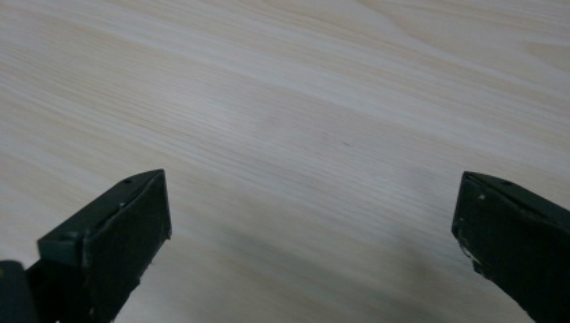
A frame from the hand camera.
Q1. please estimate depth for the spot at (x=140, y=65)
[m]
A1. 0.158 metres

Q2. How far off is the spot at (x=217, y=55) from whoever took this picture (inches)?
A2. 6.2 inches

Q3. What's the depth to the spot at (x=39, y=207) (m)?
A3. 0.129 metres

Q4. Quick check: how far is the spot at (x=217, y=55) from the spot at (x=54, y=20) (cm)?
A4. 10.8 centimetres

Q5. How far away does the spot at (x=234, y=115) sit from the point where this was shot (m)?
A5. 0.142 metres

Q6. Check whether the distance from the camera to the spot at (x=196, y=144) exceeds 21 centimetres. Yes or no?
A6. No

